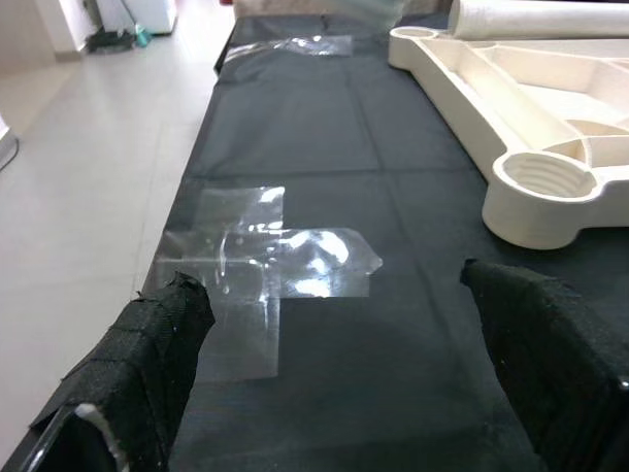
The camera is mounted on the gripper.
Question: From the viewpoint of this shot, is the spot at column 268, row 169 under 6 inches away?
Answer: Nope.

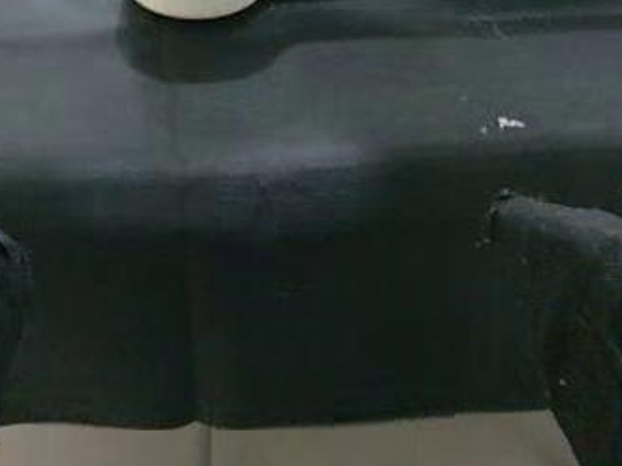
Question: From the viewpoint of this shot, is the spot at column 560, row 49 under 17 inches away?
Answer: Yep.

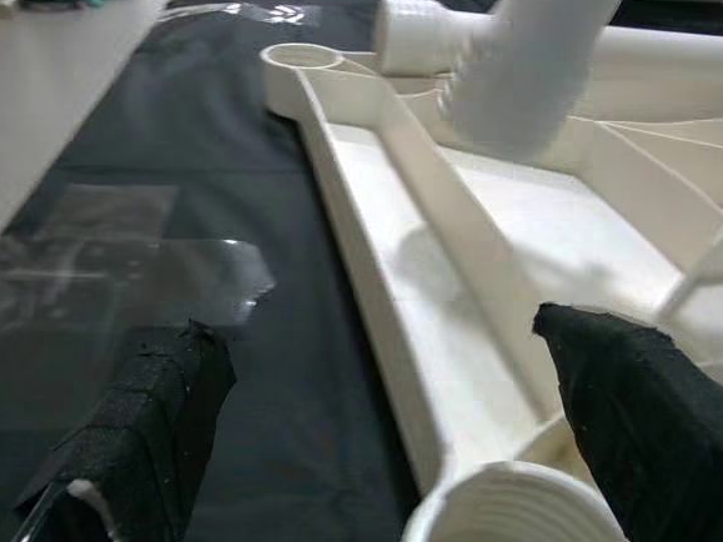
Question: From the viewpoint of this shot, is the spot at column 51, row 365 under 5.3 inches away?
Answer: Nope.

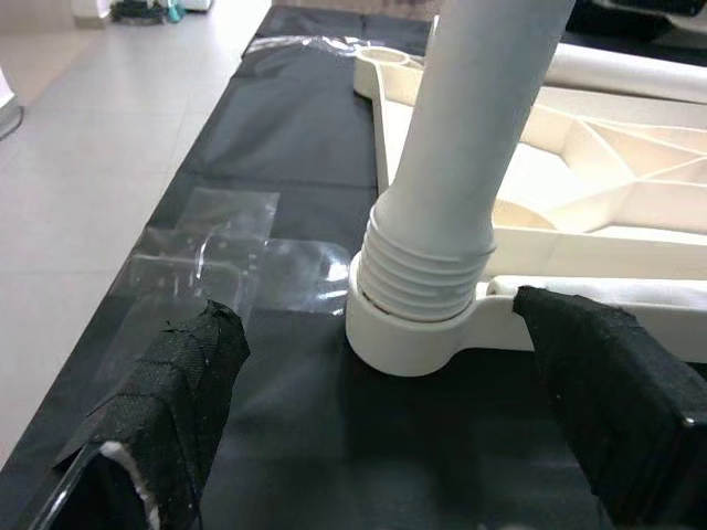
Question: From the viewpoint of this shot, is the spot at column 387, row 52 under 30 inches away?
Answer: Yep.

